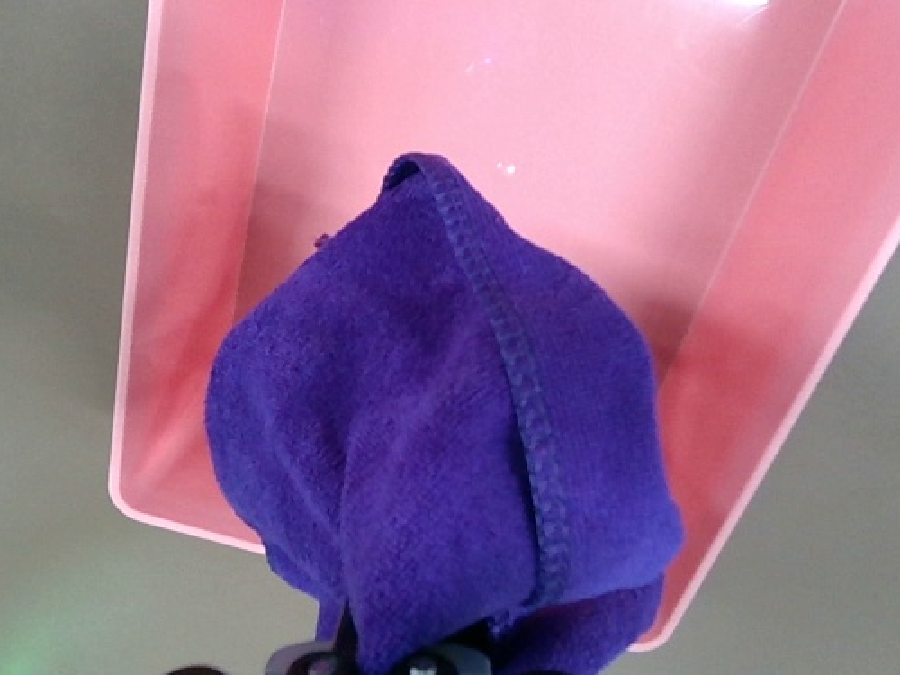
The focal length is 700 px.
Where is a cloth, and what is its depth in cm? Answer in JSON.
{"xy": [454, 450], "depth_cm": 13.9}
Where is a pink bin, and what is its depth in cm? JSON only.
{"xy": [580, 108], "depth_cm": 29.9}
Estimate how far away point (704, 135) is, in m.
0.302
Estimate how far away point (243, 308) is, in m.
0.349
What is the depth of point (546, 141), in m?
0.305
